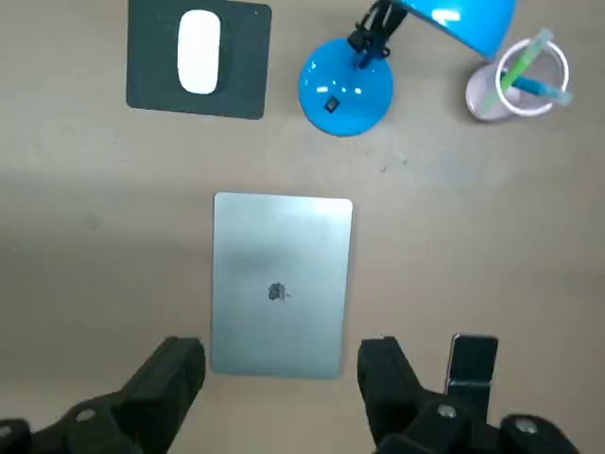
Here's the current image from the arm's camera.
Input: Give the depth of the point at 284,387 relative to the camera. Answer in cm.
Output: 61 cm.
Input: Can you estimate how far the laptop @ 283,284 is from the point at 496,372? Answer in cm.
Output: 39 cm.
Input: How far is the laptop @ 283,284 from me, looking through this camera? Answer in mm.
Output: 586 mm.
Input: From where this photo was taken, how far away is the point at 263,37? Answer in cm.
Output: 53 cm.
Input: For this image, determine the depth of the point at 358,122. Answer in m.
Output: 0.54 m.
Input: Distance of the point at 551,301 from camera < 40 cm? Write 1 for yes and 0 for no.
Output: 0
